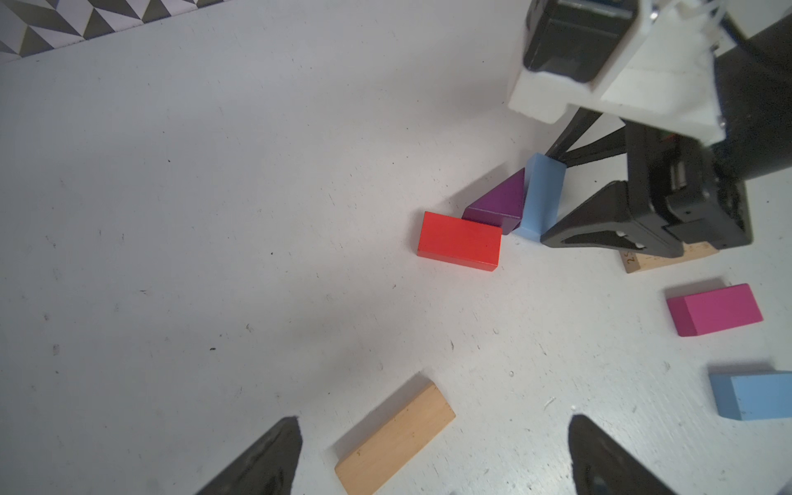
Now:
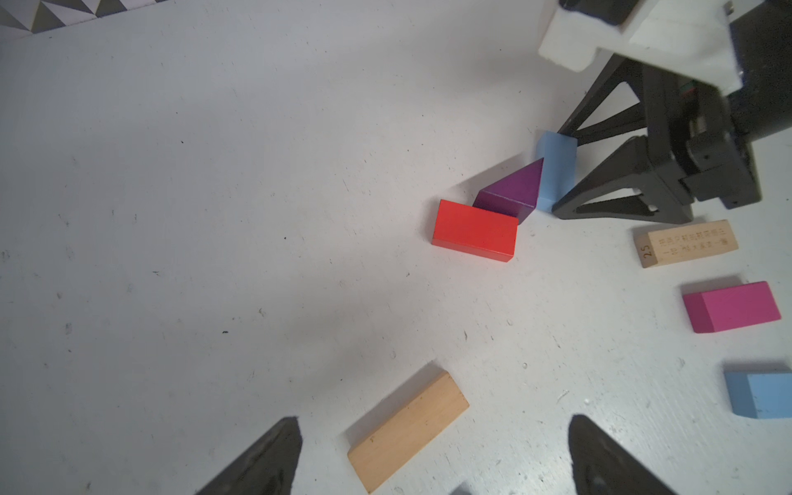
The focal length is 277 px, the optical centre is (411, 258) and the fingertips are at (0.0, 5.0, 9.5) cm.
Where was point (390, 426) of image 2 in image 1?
[376, 438]
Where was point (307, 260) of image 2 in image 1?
[294, 275]
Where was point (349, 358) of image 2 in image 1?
[336, 371]
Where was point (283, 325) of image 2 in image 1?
[270, 339]
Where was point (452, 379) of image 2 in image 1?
[438, 390]
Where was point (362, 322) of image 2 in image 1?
[349, 335]
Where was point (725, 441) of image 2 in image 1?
[711, 443]
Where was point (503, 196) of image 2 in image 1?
[489, 211]
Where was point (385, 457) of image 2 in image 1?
[372, 470]
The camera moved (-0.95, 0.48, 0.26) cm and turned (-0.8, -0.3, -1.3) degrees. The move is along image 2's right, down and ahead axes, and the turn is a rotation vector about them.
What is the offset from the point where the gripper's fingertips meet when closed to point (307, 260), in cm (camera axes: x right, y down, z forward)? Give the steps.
In image 1: (294, 275)
Lens distortion: small
With the camera's turn undone = (294, 275) rotated by (0.8, 0.3, 1.3) degrees = (295, 268)
Disparity in x = 295 - 307 = -12 px
Pixels from centre = 295 - 411 = -116 px
Depth = (focal length × move right - pixels from centre × move ahead) / disparity = (277 × (-0.95) - (-116) × 0.26) / (-12) = (-263.15 - (-30.16)) / (-12) = -232.99 / (-12) = 19.4 cm
Right of the camera = (x - centre x) × depth / focal length = (307 - 411) × 19.4 / 277 = -7.3 cm
Down from the camera = (y - centre y) × depth / focal length = (260 - 258) × 19.4 / 277 = 0.1 cm
From the fingertips = (right, down, depth) - fingertips = (-7.3, 0.1, 19.4) - (0.0, 5.0, 9.5) = (-7.3, -4.9, 9.9) cm
Is that point where the fingertips would close? no
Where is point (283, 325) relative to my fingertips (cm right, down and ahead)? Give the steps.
In image 1: (270, 339)
Lens distortion: small, but non-square pixels can throw off triangulation
Estimated depth ≈ 18.6 cm
Right of the camera ≈ -8.7 cm
Down from the camera ≈ 4.2 cm
From the fingertips = (right, down, depth) - fingertips = (-8.7, 4.2, 18.6) - (0.0, 5.0, 9.5) = (-8.7, -0.8, 9.1) cm
Is that point where the fingertips would close? no
